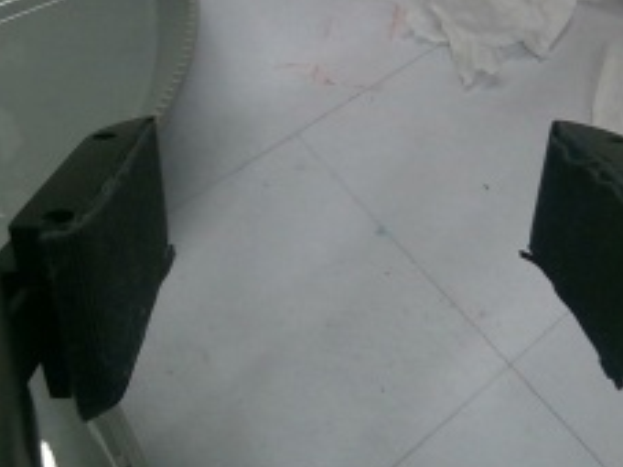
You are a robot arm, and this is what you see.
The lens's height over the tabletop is 155 mm.
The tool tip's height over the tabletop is 62 mm.
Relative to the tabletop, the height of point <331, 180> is 0 mm.
